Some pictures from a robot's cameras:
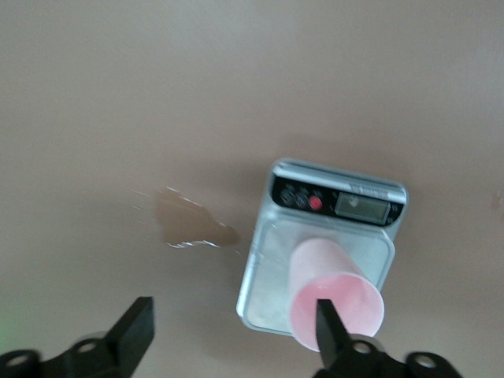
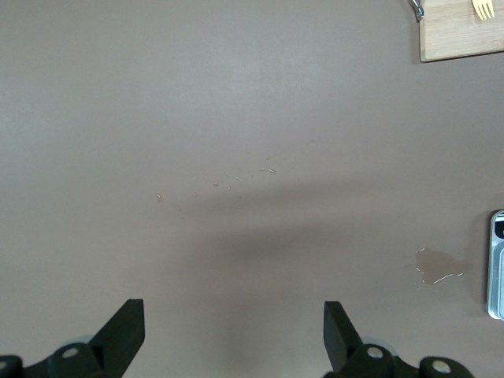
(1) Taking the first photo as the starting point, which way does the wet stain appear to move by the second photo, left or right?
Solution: Right
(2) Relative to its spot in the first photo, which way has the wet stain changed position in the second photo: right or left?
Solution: Right
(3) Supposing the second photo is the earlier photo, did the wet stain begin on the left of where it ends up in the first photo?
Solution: No
